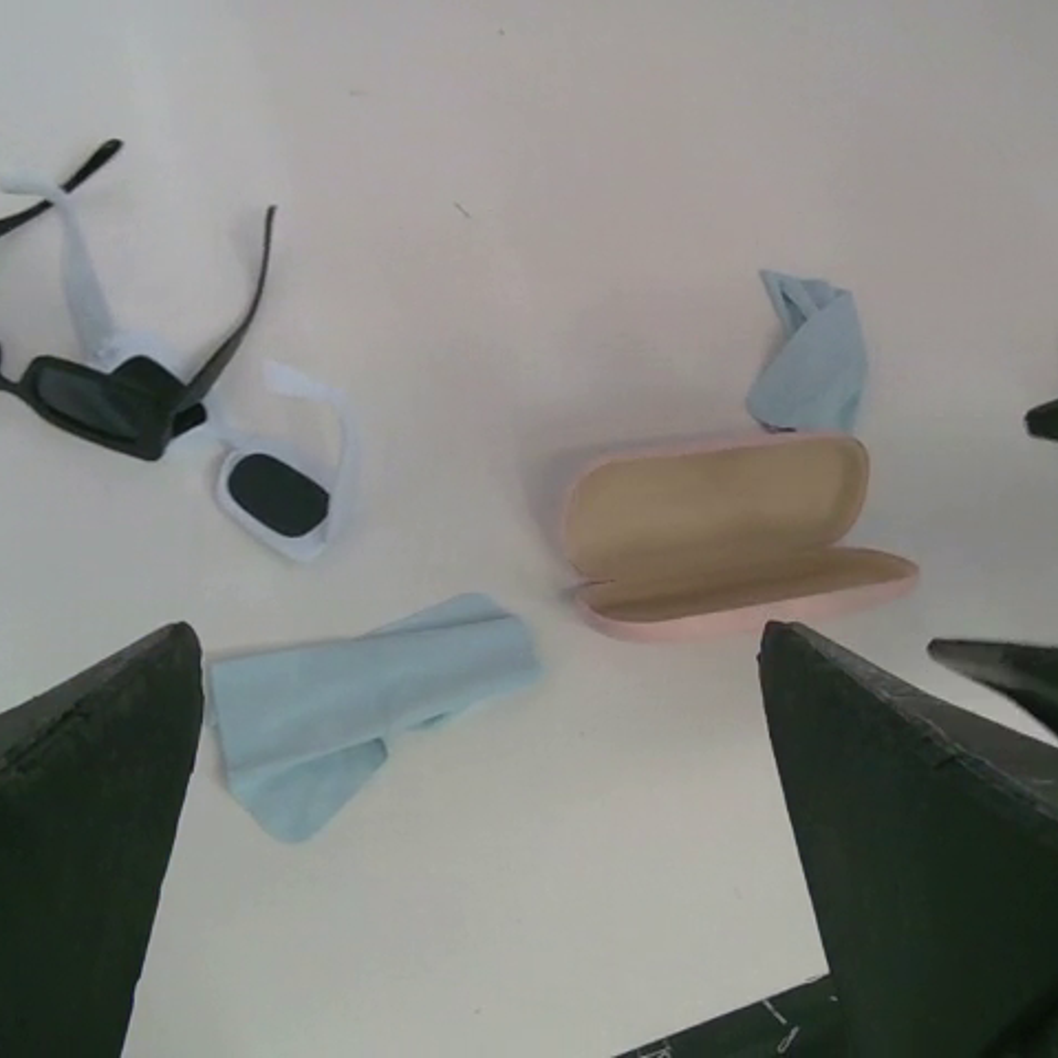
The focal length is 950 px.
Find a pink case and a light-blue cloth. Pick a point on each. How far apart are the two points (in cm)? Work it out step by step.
Pink case: at (710, 523), depth ≈ 45.8 cm
Light-blue cloth: at (314, 704), depth ≈ 39.5 cm
Gap in the image plane ≈ 19.4 cm
Depth gap = 45.8 − 39.5 = 6.3 cm
Straight-line distance = √(gap in the image plane² + depth gap²) = √(19.4² + 6.3²) = 20.4 cm
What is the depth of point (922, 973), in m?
0.095
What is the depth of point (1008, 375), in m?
0.559
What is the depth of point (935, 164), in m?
0.635
